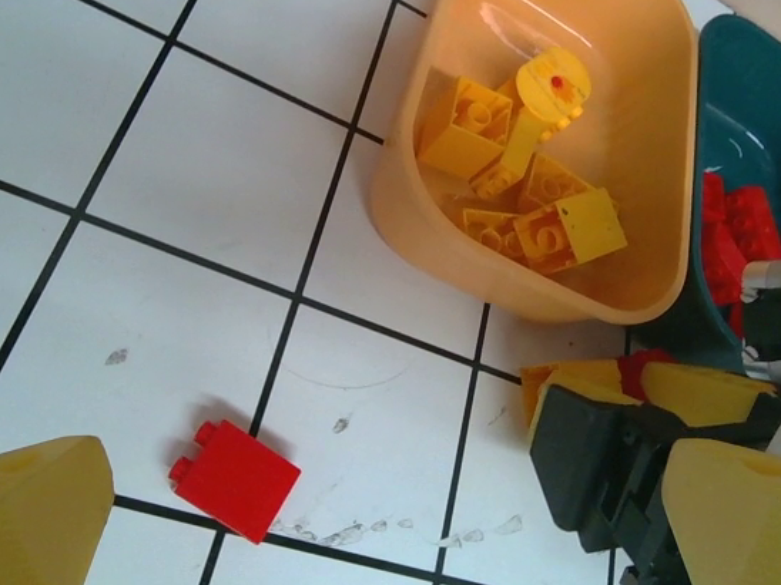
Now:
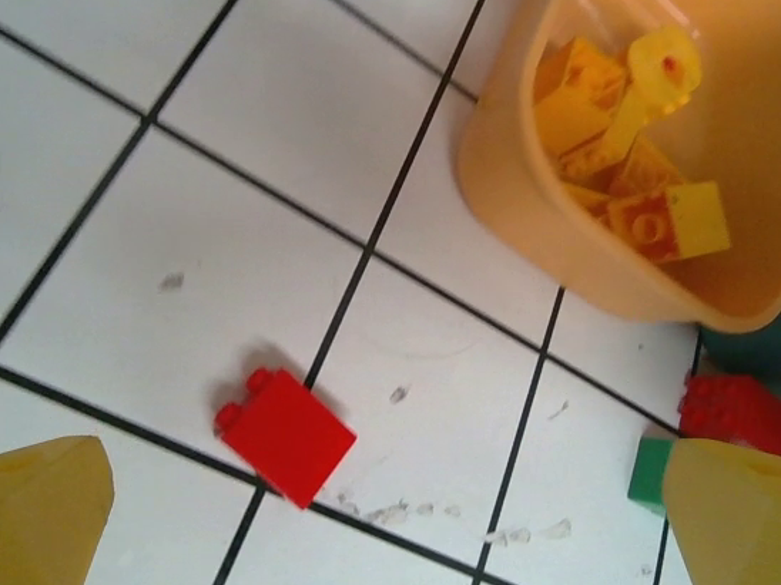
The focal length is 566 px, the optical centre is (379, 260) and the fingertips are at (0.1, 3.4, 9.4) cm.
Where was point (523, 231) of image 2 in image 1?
[435, 261]
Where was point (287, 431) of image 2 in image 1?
[234, 476]
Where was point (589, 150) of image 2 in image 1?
[491, 173]
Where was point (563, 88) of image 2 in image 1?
[452, 127]
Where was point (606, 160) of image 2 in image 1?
[507, 181]
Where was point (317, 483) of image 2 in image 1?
[268, 518]
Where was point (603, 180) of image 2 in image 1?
[511, 197]
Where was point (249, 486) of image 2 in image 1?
[210, 530]
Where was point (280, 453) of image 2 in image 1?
[230, 496]
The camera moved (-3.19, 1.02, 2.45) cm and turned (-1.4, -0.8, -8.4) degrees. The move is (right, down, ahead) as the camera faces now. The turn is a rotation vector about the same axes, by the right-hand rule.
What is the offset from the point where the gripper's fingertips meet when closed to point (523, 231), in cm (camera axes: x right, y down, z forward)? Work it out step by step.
Same point in image 1: (435, 261)
Lens distortion: small
Corrected for the turn = (435, 261) rotated by (1.4, 0.8, 8.4) degrees = (443, 256)
Disparity in x = 443 - 523 = -80 px
Pixels from centre = 443 - 379 = 64 px
Depth = (focal length × move right - pixels from centre × move ahead) / disparity = (566 × (-3.19) - 64 × 2.45) / (-80) = (-1805.54 - 156.8) / (-80) = -1962.34 / (-80) = 24.5 cm
Right of the camera = (x - centre x) × depth / focal length = (523 - 379) × 24.5 / 566 = 6.2 cm
Down from the camera = (y - centre y) × depth / focal length = (231 - 260) × 24.5 / 566 = -1.3 cm
From the fingertips = (right, down, depth) - fingertips = (6.2, -1.3, 24.5) - (0.1, 3.4, 9.4) = (6.1, -4.7, 15.1) cm
Between the fingers? no
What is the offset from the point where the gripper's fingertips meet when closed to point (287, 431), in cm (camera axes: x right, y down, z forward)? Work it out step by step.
Same point in image 1: (234, 476)
Lens distortion: small
Corrected for the turn = (234, 476) rotated by (1.4, 0.8, 8.4) degrees = (215, 437)
Disparity in x = 215 - 287 = -72 px
Pixels from centre = 215 - 379 = -164 px
Depth = (focal length × move right - pixels from centre × move ahead) / disparity = (566 × (-3.19) - (-164) × 2.45) / (-72) = (-1805.54 - (-401.8)) / (-72) = -1403.74 / (-72) = 19.5 cm
Right of the camera = (x - centre x) × depth / focal length = (287 - 379) × 19.5 / 566 = -3.2 cm
Down from the camera = (y - centre y) × depth / focal length = (431 - 260) × 19.5 / 566 = 5.9 cm
From the fingertips = (right, down, depth) - fingertips = (-3.2, 5.9, 19.5) - (0.1, 3.4, 9.4) = (-3.3, 2.5, 10.1) cm
Between the fingers? no
